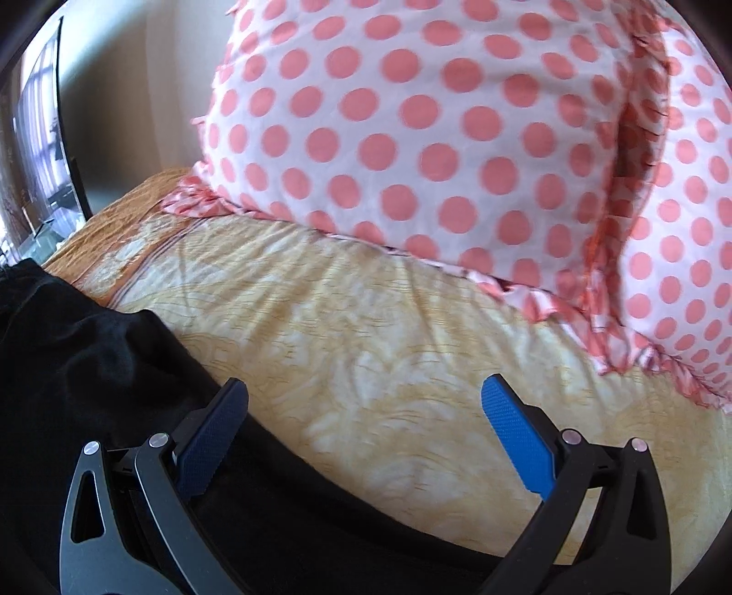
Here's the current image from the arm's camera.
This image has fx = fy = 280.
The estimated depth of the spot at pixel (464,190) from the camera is 18 centimeters.
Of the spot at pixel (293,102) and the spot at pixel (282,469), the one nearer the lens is the spot at pixel (282,469).
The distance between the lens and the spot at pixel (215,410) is 8 centimeters.
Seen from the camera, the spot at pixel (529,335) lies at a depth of 19 centimeters.
